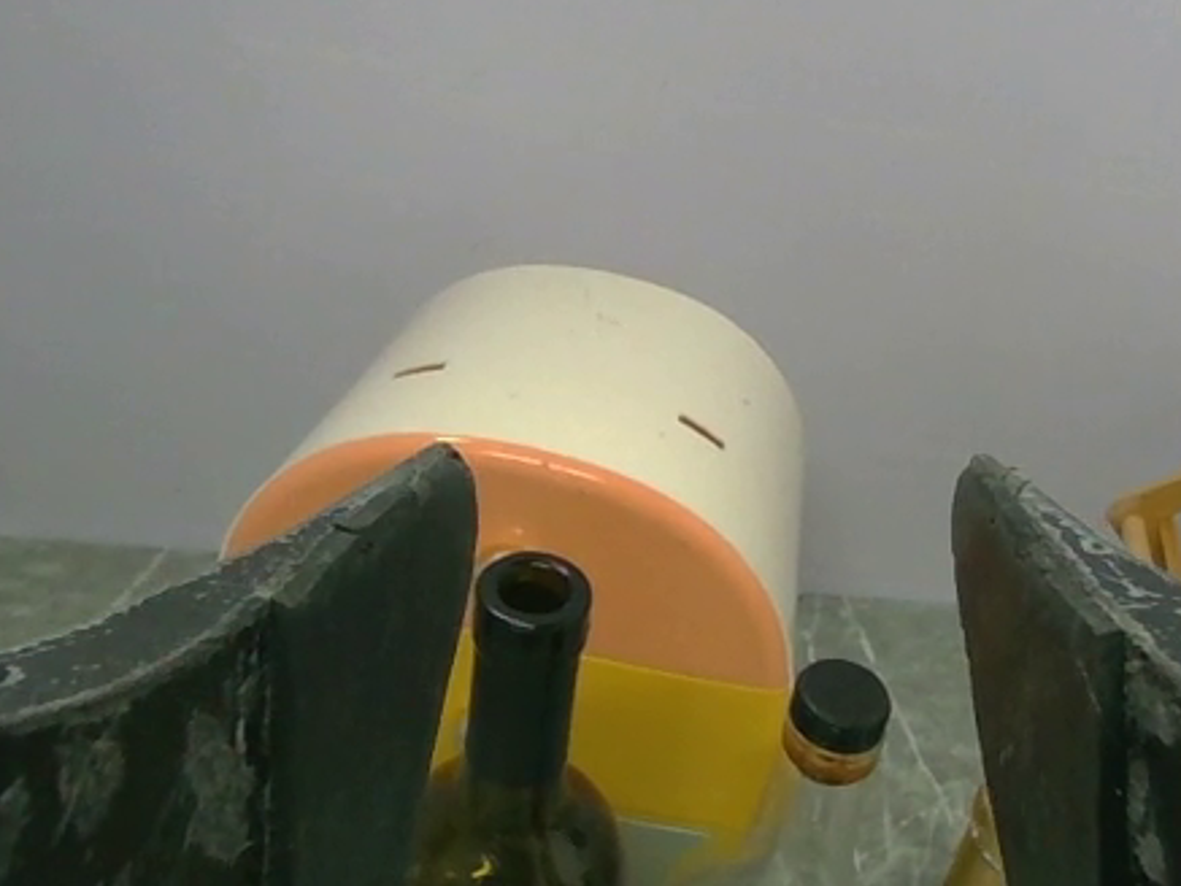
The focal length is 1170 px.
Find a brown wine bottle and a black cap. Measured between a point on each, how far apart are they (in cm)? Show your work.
Brown wine bottle: at (520, 876), depth ≈ 32.3 cm
Black cap: at (836, 709), depth ≈ 33.0 cm
Offset across the image ≈ 9.9 cm
Depth offset = 33.0 - 32.3 = 0.7 cm
Distance = √(offset across the image² + depth offset²) = √(9.9² + 0.7²) = 9.9 cm
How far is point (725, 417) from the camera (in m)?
0.487
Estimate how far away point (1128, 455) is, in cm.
74.2
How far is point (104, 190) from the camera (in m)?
0.591
